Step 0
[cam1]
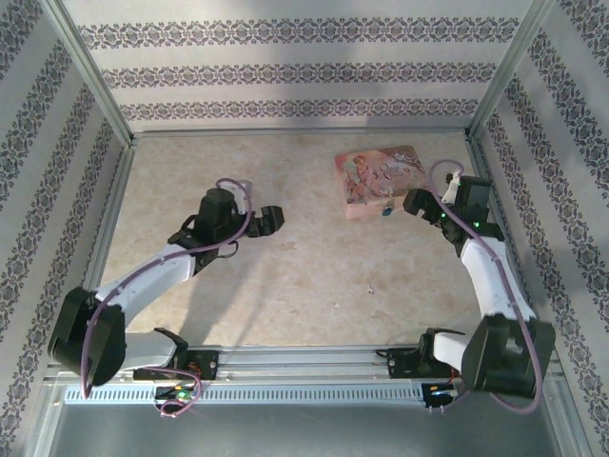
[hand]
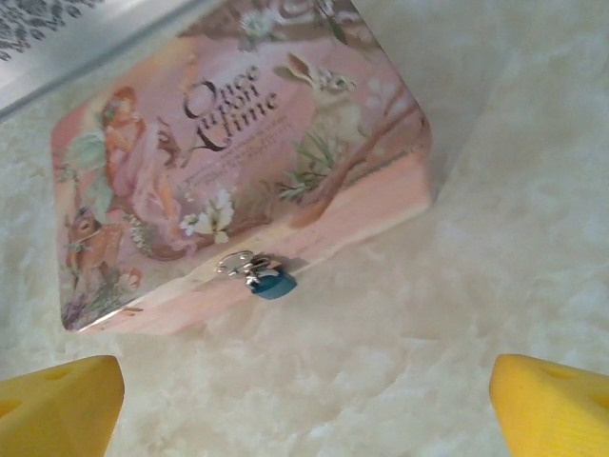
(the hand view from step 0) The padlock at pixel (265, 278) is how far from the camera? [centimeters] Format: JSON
{"value_cm": 23}
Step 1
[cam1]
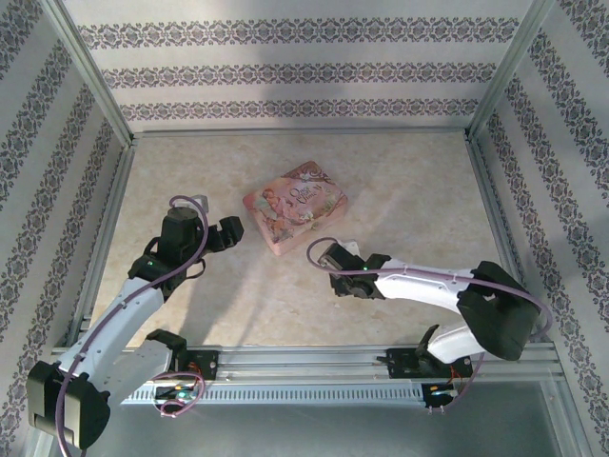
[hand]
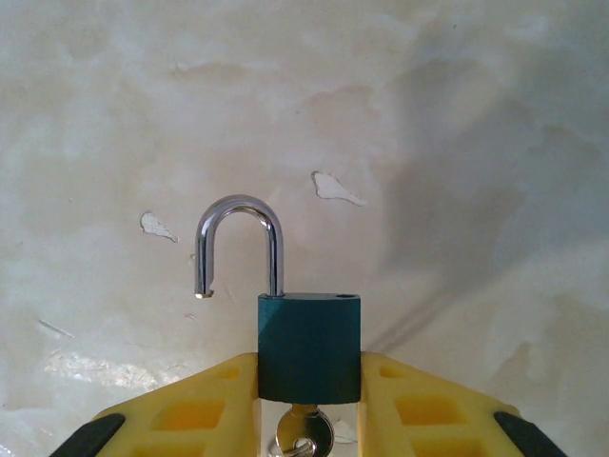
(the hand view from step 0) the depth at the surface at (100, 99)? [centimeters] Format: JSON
{"value_cm": 28}
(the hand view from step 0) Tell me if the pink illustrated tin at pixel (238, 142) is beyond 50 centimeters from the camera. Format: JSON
{"value": false}
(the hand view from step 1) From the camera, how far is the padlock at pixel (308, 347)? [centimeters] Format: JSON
{"value_cm": 9}
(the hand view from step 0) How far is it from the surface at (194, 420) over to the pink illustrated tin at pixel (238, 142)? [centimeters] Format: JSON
{"value_cm": 20}
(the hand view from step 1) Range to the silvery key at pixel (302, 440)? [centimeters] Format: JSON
{"value_cm": 9}
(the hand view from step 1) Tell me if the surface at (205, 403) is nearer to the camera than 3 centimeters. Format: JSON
{"value": false}
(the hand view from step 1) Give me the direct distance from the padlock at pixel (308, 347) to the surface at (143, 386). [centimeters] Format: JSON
{"value_cm": 6}
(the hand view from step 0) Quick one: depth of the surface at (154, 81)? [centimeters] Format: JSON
{"value_cm": 26}
